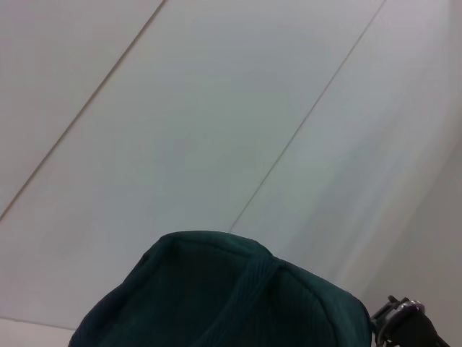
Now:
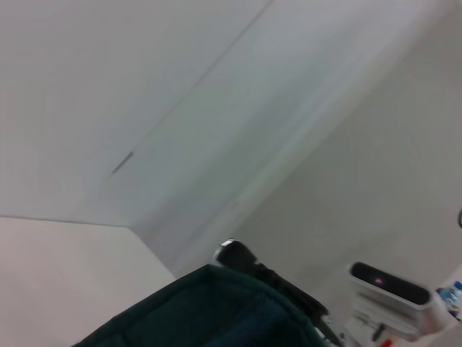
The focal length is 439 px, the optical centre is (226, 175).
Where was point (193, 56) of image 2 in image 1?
[245, 175]
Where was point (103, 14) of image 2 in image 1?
[173, 148]
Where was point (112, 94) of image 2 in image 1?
[185, 213]
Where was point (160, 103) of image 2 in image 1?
[223, 219]
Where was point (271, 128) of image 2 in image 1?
[329, 241]
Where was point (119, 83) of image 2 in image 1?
[189, 203]
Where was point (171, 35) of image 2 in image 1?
[225, 160]
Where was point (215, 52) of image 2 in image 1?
[262, 171]
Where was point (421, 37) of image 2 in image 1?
[456, 142]
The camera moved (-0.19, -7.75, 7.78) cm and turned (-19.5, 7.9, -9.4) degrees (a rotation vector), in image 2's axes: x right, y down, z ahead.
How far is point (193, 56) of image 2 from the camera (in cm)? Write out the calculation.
Match in image 1: (245, 175)
Lens distortion: small
Corrected for the turn = (245, 175) rotated by (19.5, -7.9, 9.4) degrees = (196, 18)
Parallax in y = 18 − 56 = -38 px
Pixels from centre = 18 − 175 = -157 px
Depth = (focal length × move down − pixels from centre × move ahead) ÷ parallax = (439 × (-7.75) − (-157) × 7.78) ÷ (-38) = (-3402.25 − (-1221.46)) ÷ (-38) = -2180.79 ÷ (-38) = 57.4 cm
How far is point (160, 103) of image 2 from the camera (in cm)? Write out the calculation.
Match in image 1: (223, 219)
Lens distortion: small
Corrected for the turn = (223, 219) rotated by (19.5, -7.9, 9.4) degrees = (166, 61)
Parallax in y = 61 − 103 = -42 px
Pixels from centre = 61 − 175 = -114 px
Depth = (focal length × move down − pixels from centre × move ahead) ÷ parallax = (439 × (-7.75) − (-114) × 7.78) ÷ (-42) = (-3402.25 − (-886.92)) ÷ (-42) = -2515.33 ÷ (-42) = 59.9 cm
